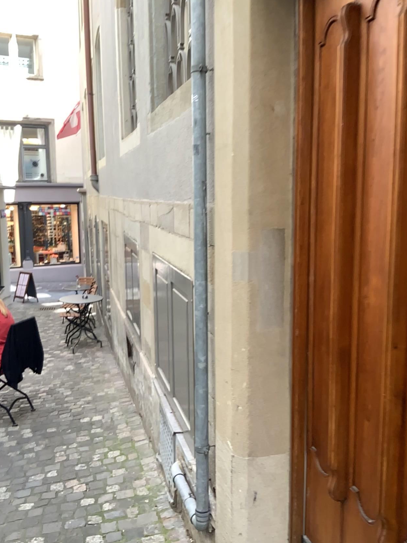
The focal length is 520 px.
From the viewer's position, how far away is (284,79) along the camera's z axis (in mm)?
1683

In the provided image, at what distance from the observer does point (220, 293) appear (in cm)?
186

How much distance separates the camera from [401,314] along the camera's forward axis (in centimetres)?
126

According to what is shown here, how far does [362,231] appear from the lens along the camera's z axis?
56.5 inches

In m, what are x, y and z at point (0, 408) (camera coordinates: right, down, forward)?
(-1.82, 1.23, 4.70)

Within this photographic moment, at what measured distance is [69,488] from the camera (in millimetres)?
3151

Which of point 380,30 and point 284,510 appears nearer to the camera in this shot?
point 380,30

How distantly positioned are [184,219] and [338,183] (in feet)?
3.41

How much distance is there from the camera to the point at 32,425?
4333mm

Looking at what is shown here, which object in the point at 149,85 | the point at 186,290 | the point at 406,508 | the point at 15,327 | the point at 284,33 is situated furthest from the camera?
the point at 15,327

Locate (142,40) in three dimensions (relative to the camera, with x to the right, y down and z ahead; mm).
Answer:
(-415, -1573, 3555)

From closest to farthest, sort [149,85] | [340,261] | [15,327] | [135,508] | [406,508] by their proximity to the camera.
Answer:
[406,508], [340,261], [135,508], [149,85], [15,327]

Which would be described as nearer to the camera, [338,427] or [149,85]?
[338,427]

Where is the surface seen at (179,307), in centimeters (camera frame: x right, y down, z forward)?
(-12, 18, 264)

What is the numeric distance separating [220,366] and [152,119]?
1.97 m

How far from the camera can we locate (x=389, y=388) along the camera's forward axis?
1.29m

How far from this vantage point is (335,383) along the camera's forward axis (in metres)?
1.59

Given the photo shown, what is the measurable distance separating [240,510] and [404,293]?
107 centimetres

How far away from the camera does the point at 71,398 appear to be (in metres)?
4.91

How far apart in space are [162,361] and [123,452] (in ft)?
2.91

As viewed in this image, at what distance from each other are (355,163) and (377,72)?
0.77 ft

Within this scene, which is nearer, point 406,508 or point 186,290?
point 406,508

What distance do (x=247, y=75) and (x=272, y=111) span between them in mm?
138
